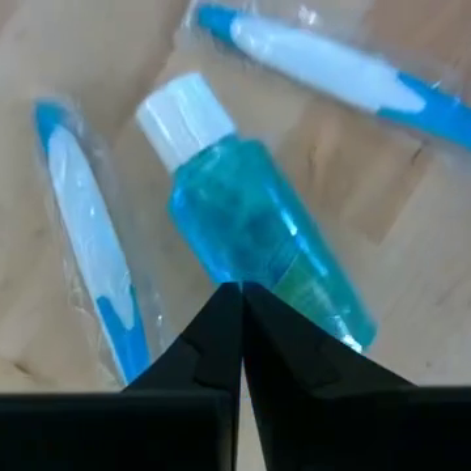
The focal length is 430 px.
Suppose the photo is turned upside down. Does the small bottle at pixel (245, 224) end up nearer the bottom than the white cap at pixel (185, 119)?
A: yes B: no
Answer: B: no
If you crop this photo from the top edge downward, is the white cap at pixel (185, 119) the last of the two to be cut away, compared with the small bottle at pixel (245, 224)?
A: yes B: no
Answer: B: no
